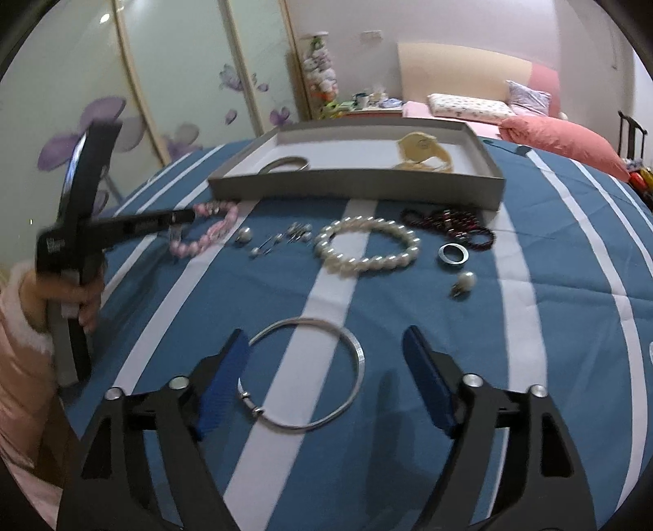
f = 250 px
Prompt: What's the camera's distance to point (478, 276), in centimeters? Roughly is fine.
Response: Around 15 centimeters.

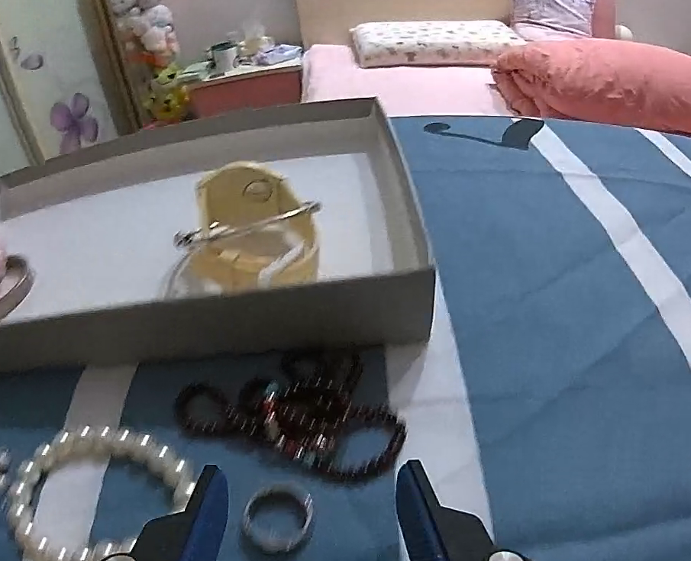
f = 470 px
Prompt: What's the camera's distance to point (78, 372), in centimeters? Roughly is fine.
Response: Around 18 centimeters.

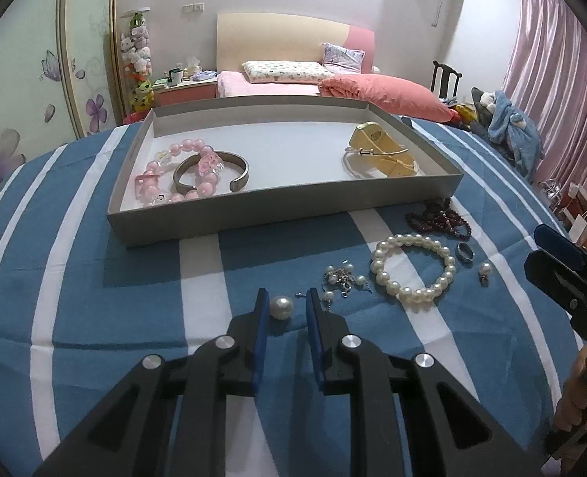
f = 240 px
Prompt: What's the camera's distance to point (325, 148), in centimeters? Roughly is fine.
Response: Around 26 centimeters.

